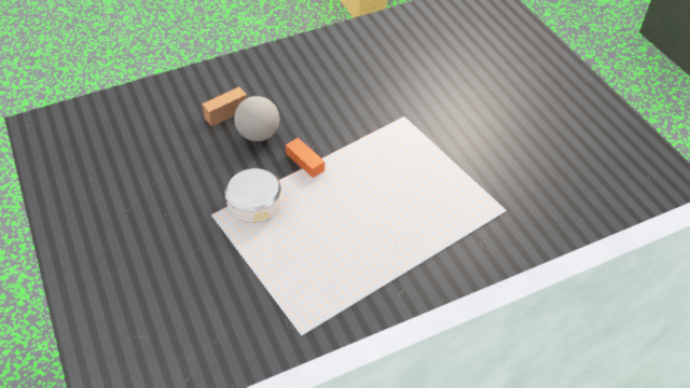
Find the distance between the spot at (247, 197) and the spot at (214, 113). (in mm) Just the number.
207
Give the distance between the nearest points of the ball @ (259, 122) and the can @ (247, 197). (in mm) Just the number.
70
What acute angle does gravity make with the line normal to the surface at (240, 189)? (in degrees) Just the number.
0
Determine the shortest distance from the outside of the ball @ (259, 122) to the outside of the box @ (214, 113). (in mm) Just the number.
27
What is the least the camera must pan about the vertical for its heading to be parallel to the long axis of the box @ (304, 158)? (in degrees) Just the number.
40
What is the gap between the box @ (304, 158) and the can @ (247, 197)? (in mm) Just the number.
56
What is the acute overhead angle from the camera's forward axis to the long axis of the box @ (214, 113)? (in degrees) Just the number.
54
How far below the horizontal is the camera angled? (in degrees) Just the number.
50
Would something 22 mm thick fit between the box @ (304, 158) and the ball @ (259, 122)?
Yes.
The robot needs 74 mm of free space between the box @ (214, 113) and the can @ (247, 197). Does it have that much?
Yes.
